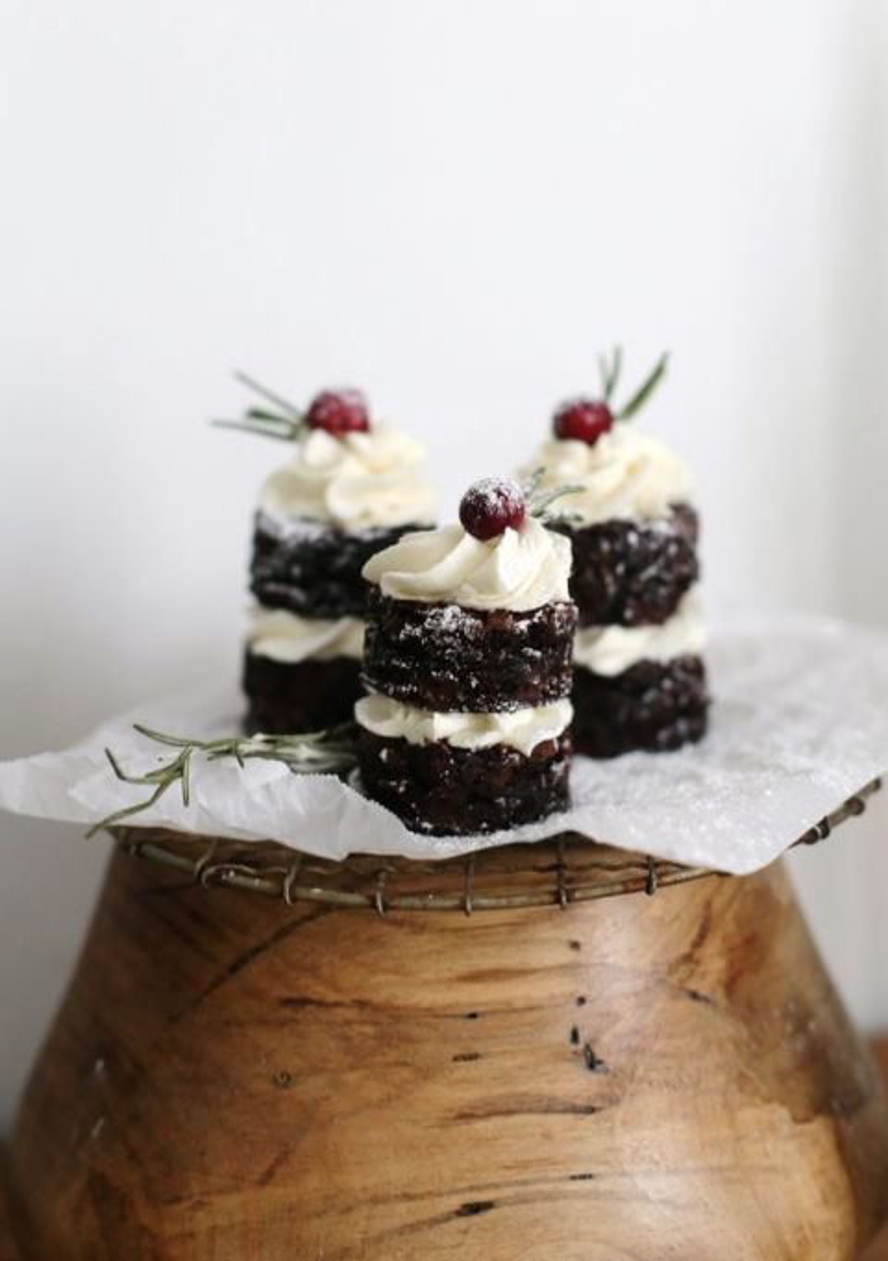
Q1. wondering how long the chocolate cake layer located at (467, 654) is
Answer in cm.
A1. 4.8 centimetres

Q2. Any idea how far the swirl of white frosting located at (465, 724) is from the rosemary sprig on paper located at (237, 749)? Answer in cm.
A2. 5.6 centimetres

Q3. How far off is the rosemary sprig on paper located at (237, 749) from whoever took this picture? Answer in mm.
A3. 652 millimetres

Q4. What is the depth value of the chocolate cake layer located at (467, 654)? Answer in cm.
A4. 63.1 centimetres

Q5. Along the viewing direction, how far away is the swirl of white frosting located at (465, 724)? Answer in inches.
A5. 25.2 inches

